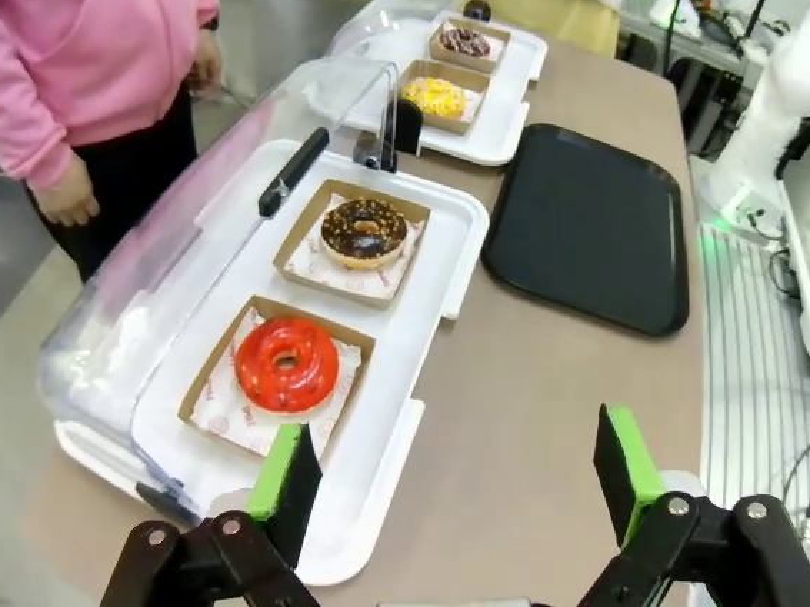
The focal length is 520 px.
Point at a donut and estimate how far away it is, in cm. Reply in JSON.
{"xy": [287, 360], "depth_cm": 45.7}
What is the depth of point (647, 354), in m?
0.536
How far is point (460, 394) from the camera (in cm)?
48.2
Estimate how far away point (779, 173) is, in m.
0.854
